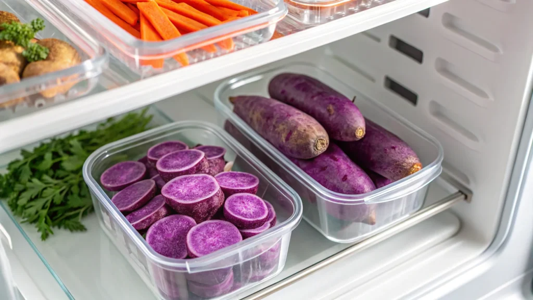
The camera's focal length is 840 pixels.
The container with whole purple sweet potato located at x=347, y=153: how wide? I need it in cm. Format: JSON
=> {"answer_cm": 14.5}
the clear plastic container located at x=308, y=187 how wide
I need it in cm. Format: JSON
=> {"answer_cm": 14.4}
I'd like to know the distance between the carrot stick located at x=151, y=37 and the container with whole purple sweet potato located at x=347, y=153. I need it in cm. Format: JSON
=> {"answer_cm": 30.0}
